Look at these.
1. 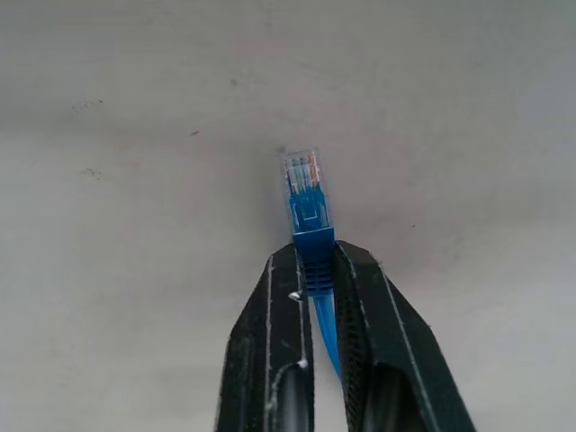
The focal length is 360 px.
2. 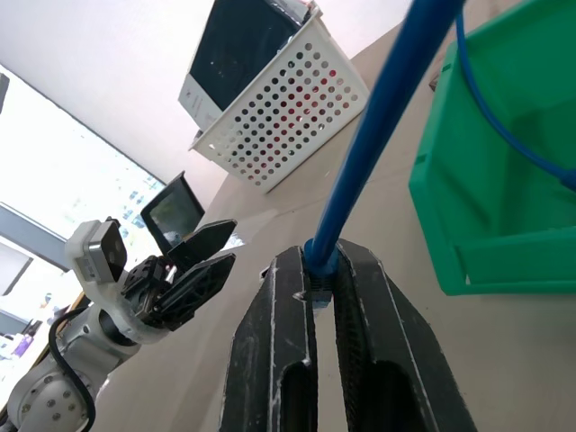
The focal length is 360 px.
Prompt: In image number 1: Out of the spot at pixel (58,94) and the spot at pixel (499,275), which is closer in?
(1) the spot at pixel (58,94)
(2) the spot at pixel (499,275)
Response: 1

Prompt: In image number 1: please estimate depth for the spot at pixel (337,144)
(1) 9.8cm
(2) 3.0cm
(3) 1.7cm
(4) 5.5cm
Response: 1

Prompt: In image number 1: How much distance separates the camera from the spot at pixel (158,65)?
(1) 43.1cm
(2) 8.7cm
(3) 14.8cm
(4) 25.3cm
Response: 2

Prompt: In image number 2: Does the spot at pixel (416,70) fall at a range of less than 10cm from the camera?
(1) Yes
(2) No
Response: 1

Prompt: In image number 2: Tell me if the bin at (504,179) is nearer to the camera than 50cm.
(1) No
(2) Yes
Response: 2

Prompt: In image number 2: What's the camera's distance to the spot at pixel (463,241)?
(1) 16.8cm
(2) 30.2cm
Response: 1

